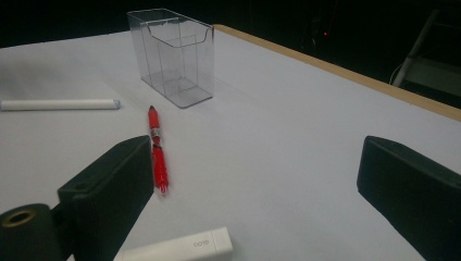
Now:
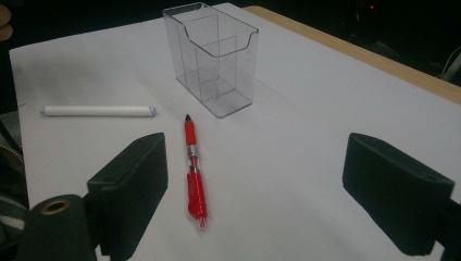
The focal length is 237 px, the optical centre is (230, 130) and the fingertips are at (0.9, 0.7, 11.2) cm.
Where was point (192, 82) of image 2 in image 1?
[157, 81]
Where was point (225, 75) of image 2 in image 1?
[187, 75]
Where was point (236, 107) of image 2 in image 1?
[198, 99]
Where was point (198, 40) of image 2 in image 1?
[160, 37]
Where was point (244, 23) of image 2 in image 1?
[201, 24]
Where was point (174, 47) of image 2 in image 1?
[139, 49]
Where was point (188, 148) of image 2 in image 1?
[151, 131]
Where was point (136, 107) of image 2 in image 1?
[100, 100]
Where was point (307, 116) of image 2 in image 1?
[264, 107]
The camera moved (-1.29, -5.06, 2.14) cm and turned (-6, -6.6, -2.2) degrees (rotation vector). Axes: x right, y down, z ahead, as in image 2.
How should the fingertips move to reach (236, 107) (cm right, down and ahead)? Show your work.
Match in image 1: (198, 99)
Lens distortion: small
Corrected for the turn = (198, 99) rotated by (6, 6.6, 2.2) degrees = (227, 73)
Disparity in y = 73 − 107 = -34 px
Pixels from centre = 73 − 130 = -57 px
Depth = (focal length × move down − pixels from centre × move ahead) / disparity = (237 × (-5.06) − (-57) × 2.14) / (-34) = (-1199.22 − (-121.98)) / (-34) = -1077.24 / (-34) = 31.7 cm
Right of the camera = (x − centre x) × depth / focal length = (236 − 230) × 31.7 / 237 = 0.8 cm
Down from the camera = (y − centre y) × depth / focal length = (107 − 130) × 31.7 / 237 = -3.1 cm
Offset = (right, down, depth) − fingertips = (0.8, -3.1, 31.7) − (0.9, 0.7, 11.2) = (-0.1, -3.8, 20.5) cm
Is that point where the fingertips would close? no
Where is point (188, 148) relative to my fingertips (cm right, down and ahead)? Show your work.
Match in image 1: (151, 131)
Lens distortion: small
Corrected for the turn = (151, 131) rotated by (6, 6.6, 2.2) degrees = (180, 104)
Disparity in y = 104 − 148 = -44 px
Pixels from centre = 104 − 130 = -26 px
Depth = (focal length × move down − pixels from centre × move ahead) / disparity = (237 × (-5.06) − (-26) × 2.14) / (-44) = (-1199.22 − (-55.64)) / (-44) = -1143.58 / (-44) = 26.0 cm
Right of the camera = (x − centre x) × depth / focal length = (188 − 230) × 26.0 / 237 = -4.6 cm
Down from the camera = (y − centre y) × depth / focal length = (148 − 130) × 26.0 / 237 = 2.0 cm
Offset = (right, down, depth) − fingertips = (-4.6, 2.0, 26.0) − (0.9, 0.7, 11.2) = (-5.5, 1.3, 14.8) cm
Is that point where the fingertips would close? no
